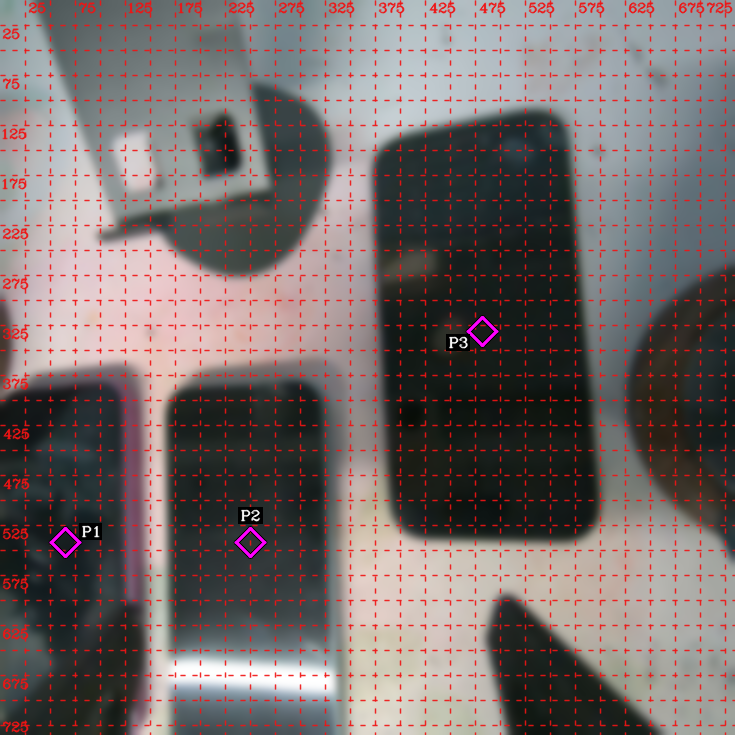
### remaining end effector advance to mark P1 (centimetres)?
8 cm

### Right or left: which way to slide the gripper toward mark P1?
left

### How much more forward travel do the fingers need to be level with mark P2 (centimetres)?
6 cm

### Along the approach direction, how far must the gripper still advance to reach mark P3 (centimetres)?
9 cm

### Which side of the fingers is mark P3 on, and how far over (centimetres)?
right: 7 cm

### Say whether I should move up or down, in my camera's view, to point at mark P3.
up

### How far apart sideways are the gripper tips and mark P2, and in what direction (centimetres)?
left: 2 cm

